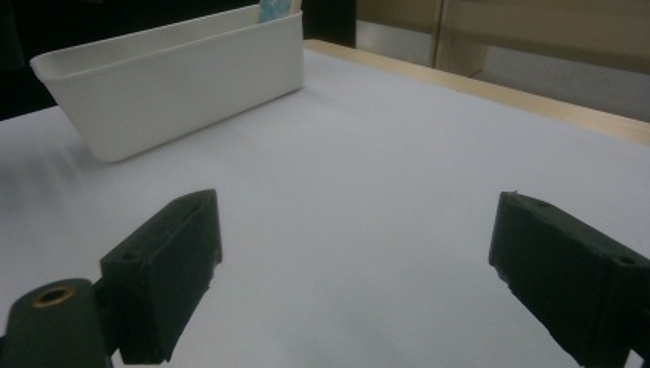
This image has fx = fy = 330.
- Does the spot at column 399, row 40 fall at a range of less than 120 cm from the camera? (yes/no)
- no
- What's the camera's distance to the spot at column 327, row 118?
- about 38.3 cm
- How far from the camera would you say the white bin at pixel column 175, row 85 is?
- about 33.4 cm
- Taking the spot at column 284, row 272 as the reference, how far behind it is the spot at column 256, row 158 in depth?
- about 10.6 cm
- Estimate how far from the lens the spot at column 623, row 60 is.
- about 126.6 cm
